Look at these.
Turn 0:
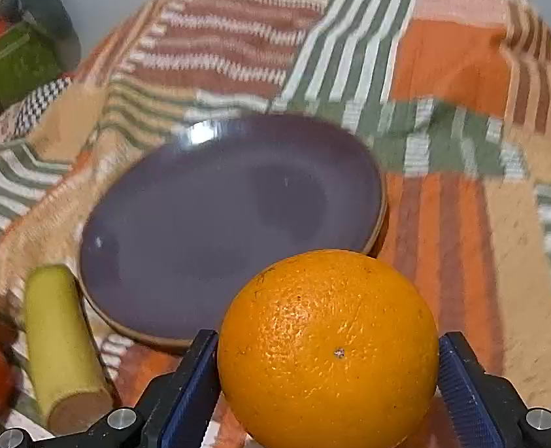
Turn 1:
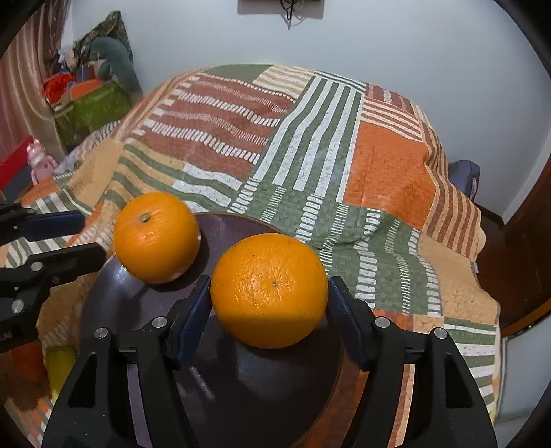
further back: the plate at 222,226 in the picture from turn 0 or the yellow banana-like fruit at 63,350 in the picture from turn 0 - the plate
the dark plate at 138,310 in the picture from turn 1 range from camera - 13.1cm
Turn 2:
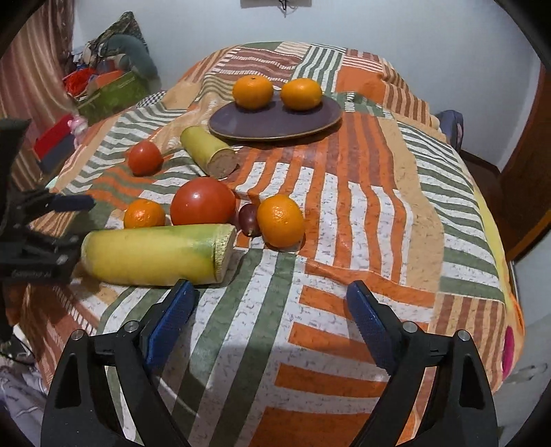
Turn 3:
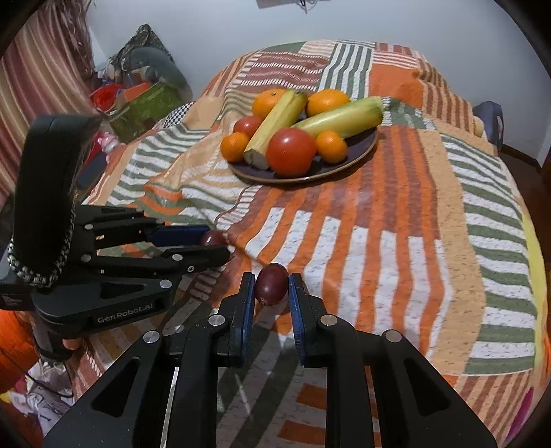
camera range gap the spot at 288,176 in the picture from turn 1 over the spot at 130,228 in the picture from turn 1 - 11.4cm
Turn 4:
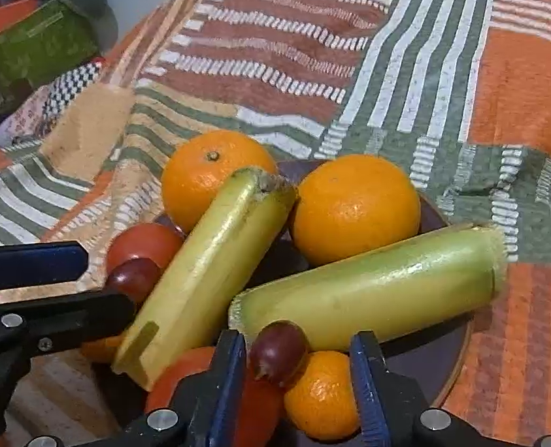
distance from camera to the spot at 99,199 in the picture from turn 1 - 21.6cm
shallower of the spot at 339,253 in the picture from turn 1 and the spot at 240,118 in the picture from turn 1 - the spot at 339,253 in the picture from turn 1
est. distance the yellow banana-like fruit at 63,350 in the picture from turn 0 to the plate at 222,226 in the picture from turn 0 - 12.0cm
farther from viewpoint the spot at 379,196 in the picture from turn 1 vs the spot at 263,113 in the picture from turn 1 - the spot at 263,113 in the picture from turn 1
